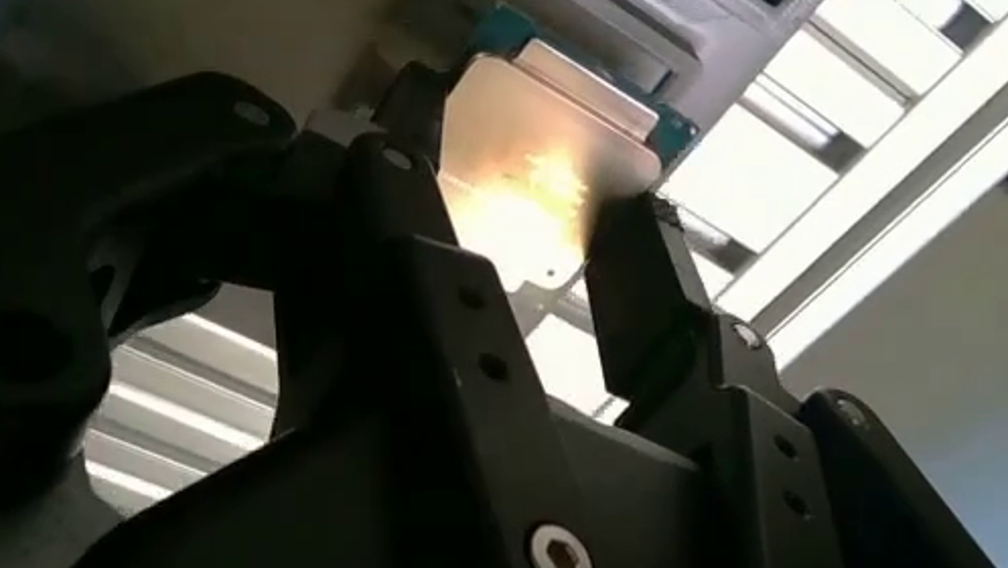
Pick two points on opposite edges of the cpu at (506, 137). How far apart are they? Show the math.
Actual size ≈ 3.4 cm
Edge pixels: (451, 90), (591, 209)
Apparent size = sqrt((591 - 451)^2 + (209 - 90)^2) = 184 px
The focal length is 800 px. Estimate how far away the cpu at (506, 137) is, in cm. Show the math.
Distance = focal length * actual size / apparent size = 800 * 3.4 / 184 = 14.8 cm
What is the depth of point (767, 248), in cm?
22.1
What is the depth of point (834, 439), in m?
0.106
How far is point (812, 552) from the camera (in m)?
0.078
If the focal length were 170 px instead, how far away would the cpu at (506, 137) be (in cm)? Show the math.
Distance = focal length * actual size / apparent size = 170 * 3.4 / 184 = 3.1 cm
